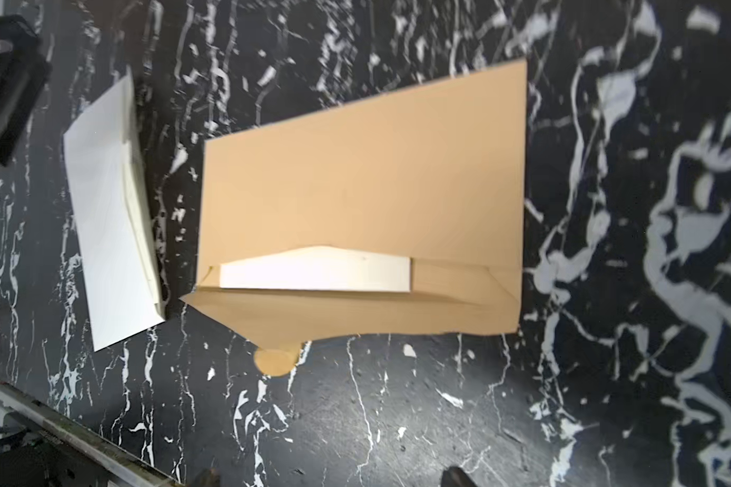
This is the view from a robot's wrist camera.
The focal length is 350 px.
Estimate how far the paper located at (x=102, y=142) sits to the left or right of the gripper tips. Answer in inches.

left by 8.6 in

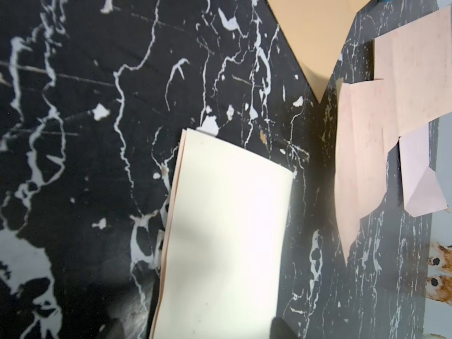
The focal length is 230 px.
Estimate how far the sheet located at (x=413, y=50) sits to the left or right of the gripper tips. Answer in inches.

right by 11.9 in

